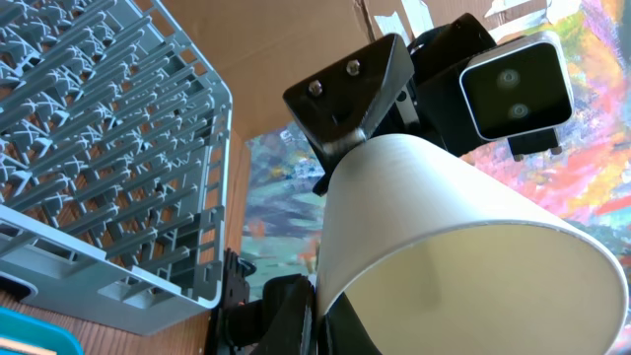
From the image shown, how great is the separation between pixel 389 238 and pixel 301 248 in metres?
1.107

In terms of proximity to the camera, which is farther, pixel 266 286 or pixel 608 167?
pixel 608 167

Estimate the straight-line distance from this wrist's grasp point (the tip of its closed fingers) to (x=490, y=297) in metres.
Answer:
0.063

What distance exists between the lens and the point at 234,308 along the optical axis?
0.503m

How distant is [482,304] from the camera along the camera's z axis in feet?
0.366

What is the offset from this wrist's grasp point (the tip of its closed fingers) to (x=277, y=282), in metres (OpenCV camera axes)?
(-0.057, 0.121, 0.381)

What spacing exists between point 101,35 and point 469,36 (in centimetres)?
55.5

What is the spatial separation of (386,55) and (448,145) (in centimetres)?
7.7

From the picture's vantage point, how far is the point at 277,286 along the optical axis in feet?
1.543

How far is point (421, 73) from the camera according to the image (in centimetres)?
22.1

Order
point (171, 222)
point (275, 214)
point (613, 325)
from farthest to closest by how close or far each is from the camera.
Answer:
point (275, 214) > point (171, 222) > point (613, 325)

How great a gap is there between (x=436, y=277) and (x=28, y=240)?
295 millimetres

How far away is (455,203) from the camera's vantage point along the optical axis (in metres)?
0.073

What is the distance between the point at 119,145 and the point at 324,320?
0.487 m

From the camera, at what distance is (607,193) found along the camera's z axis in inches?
46.07

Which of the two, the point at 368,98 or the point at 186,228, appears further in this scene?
the point at 186,228

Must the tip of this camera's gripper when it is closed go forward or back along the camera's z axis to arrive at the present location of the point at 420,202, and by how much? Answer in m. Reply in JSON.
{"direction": "back", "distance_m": 0.020}

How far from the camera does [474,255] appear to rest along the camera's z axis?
0.116 metres

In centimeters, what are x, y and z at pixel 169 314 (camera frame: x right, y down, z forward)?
(-17.1, 15.7, 36.9)

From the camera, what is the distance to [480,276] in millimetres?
114

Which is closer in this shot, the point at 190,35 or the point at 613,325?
the point at 613,325

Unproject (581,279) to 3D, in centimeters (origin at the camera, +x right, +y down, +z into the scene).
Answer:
(7.1, 2.7, 8.5)

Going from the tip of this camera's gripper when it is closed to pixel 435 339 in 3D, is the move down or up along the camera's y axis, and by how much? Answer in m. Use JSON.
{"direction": "down", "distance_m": 0.025}

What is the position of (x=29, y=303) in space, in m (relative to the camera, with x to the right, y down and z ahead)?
(-0.269, 0.116, 0.297)

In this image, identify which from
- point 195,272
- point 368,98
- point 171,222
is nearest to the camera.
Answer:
point 368,98

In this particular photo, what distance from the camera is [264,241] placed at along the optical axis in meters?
1.119

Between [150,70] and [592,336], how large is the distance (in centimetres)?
66.3
